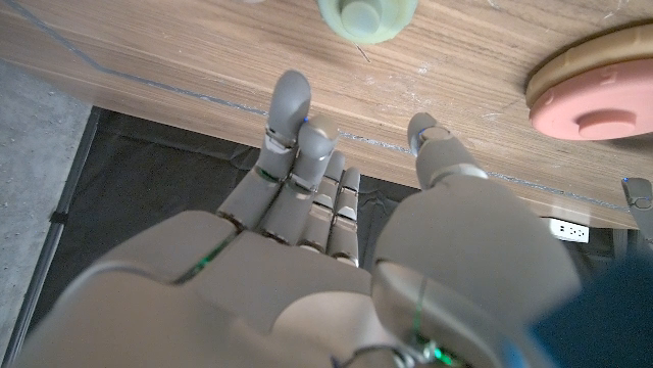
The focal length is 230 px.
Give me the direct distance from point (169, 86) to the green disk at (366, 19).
Roughly 35.5 centimetres.
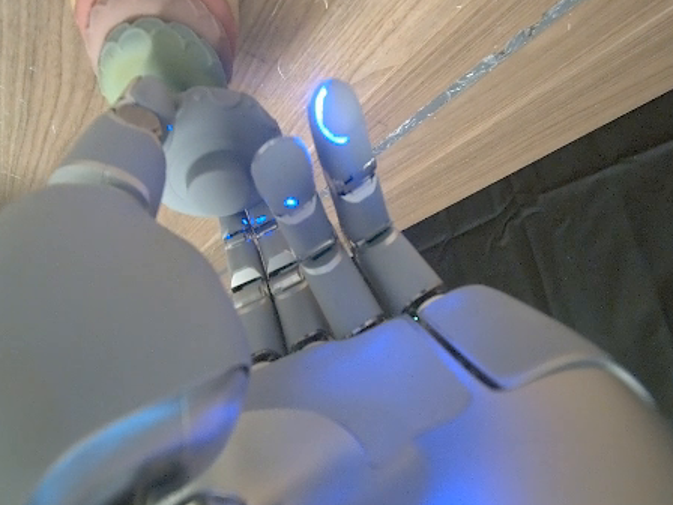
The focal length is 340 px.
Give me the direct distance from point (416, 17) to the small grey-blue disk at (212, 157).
Roughly 20.7 centimetres.
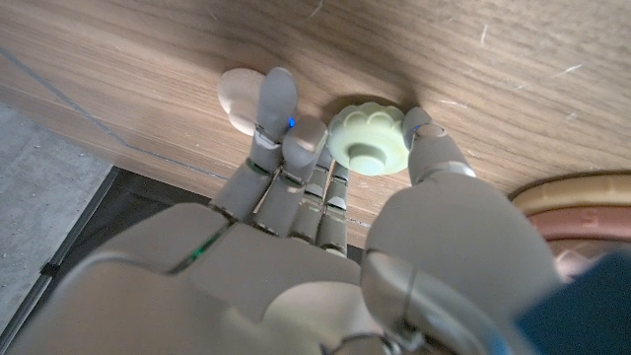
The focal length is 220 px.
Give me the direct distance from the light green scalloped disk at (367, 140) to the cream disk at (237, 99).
Roughly 8.9 centimetres.
